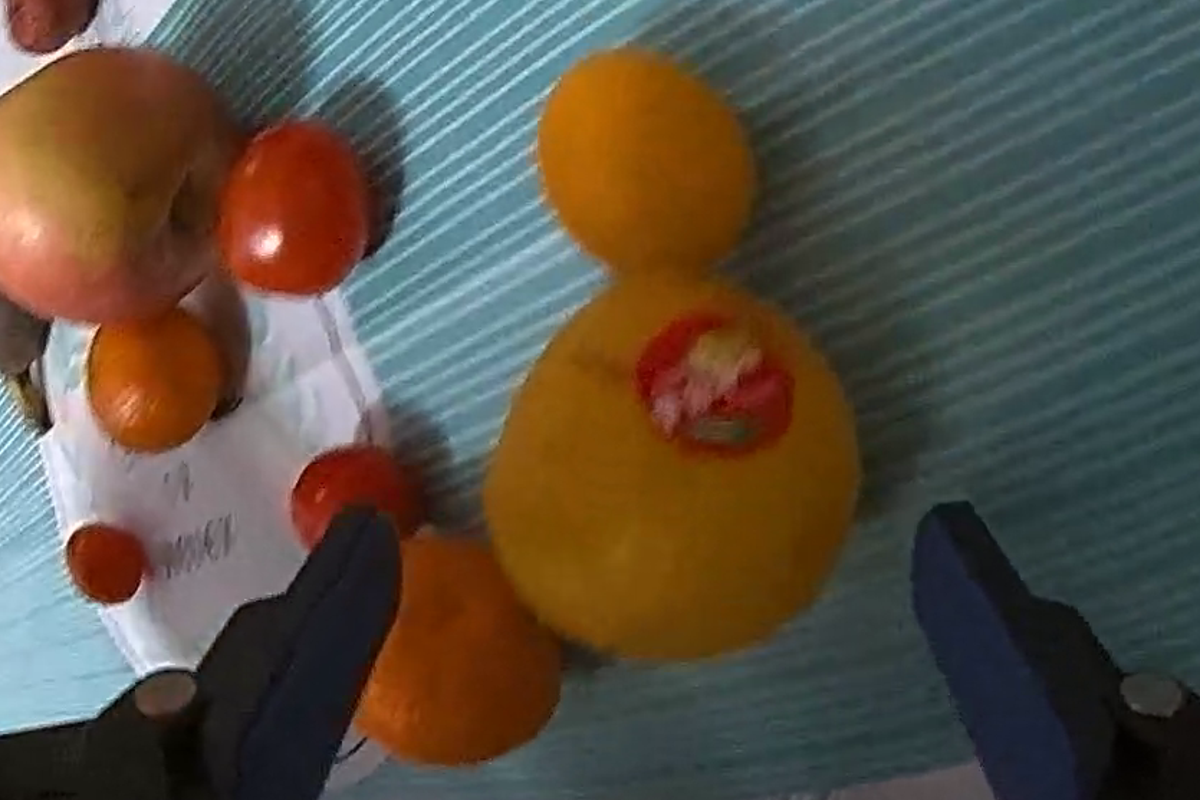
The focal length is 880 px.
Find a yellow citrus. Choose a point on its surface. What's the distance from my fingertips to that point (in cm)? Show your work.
Where the fingertips would meet: pixel (662, 524), depth ≈ 12.9 cm
Yellow citrus: pixel (648, 171), depth ≈ 11.7 cm
Ahead = object depth - fingertip depth = 11.7 - 12.9 = -1.2 cm
Right of the fingertips ≈ -0.2 cm
Down from the fingertips ≈ -5.1 cm
Distance = sqrt(ahead^2 + right^2 + down^2) = sqrt((-1.2)^2 + (-0.2)^2 + (-5.1)^2) = 5.2 cm
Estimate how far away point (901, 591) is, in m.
0.135
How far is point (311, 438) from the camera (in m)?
0.193
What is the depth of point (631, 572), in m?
0.103
